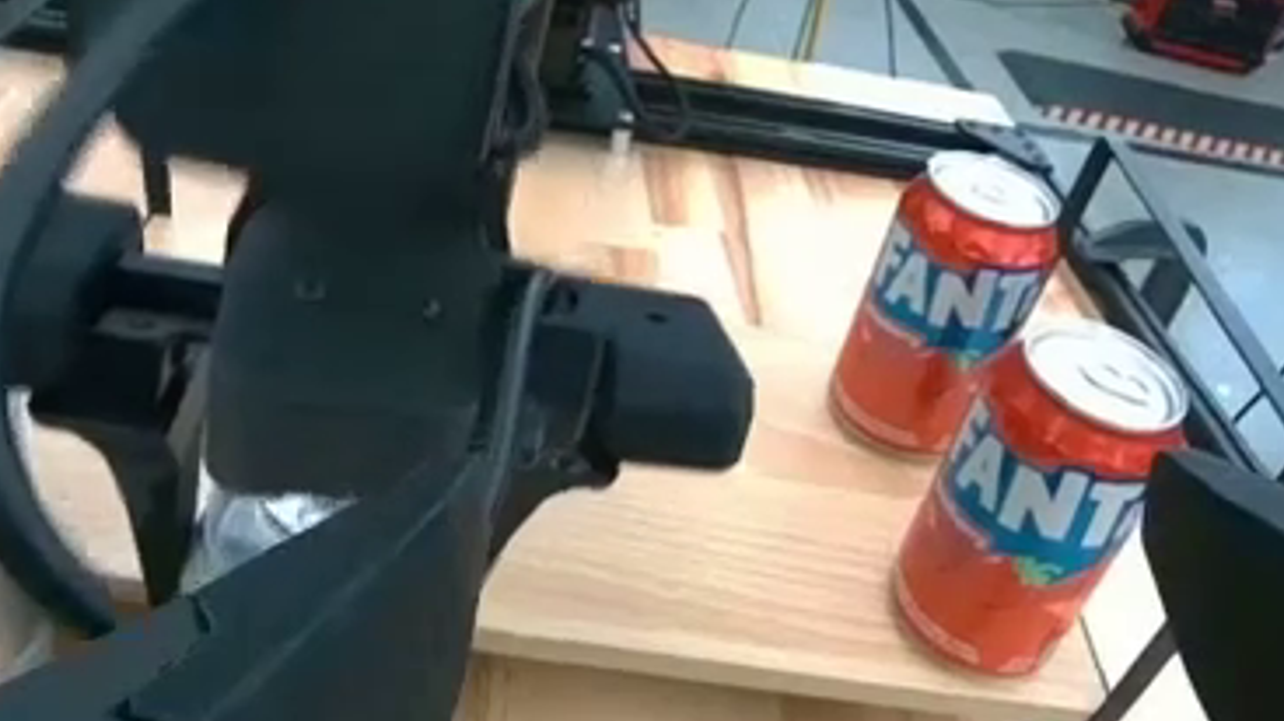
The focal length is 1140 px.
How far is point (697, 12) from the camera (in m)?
3.07
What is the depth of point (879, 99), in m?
0.89
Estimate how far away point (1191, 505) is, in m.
0.10
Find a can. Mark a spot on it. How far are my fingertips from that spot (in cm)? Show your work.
Where the fingertips would meet: pixel (833, 493), depth ≈ 10.9 cm
Can: pixel (1030, 512), depth ≈ 35.6 cm
Forward = object depth − fingertip depth = 35.6 − 10.9 = 24.7 cm
Right of the fingertips ≈ 8.6 cm
Down from the fingertips ≈ 4.8 cm
Straight-line distance = √(forward² + right² + down²) = √(24.7² + 8.6² + 4.8²) = 26.6 cm
